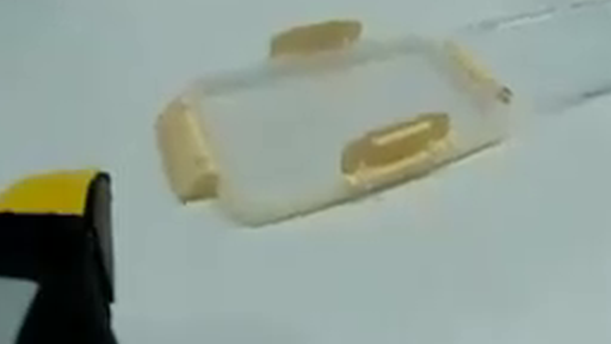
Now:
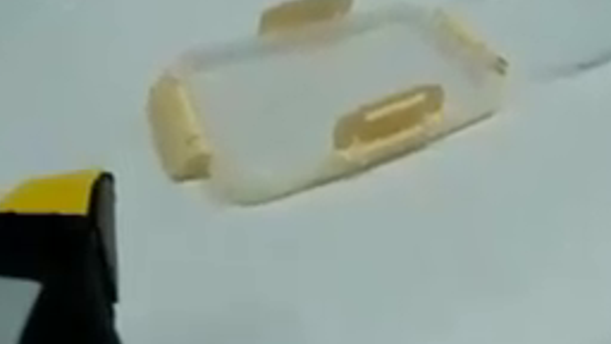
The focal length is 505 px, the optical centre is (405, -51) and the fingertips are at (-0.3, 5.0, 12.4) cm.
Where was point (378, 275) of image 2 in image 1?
[382, 297]
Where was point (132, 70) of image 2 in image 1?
[141, 92]
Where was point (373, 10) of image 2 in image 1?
[383, 41]
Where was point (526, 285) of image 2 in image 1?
[528, 308]
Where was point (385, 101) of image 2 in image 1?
[392, 128]
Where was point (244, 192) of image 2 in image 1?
[252, 214]
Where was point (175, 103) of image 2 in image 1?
[184, 127]
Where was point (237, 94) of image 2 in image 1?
[247, 119]
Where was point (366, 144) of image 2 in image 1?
[372, 169]
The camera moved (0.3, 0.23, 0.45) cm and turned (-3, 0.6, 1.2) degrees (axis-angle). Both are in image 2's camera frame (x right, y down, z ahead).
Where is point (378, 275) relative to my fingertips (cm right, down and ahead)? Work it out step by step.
Match in image 1: (382, 297)
Lens distortion: too large to triangulate
Depth: about 17.4 cm
Right of the camera: about -1.1 cm
Down from the camera: about 13.3 cm
From the fingertips = (right, down, depth) - fingertips = (-1.1, 13.3, 17.4) - (-0.3, 5.0, 12.4) = (-0.8, 8.3, 5.0) cm
Between the fingers? no
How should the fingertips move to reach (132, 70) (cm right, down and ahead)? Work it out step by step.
Match in image 1: (141, 92)
Lens distortion: too large to triangulate
Depth: about 25.8 cm
Right of the camera: about -16.0 cm
Down from the camera: about 7.1 cm
From the fingertips = (right, down, depth) - fingertips = (-16.0, 7.1, 25.8) - (-0.3, 5.0, 12.4) = (-15.7, 2.1, 13.4) cm
Between the fingers? no
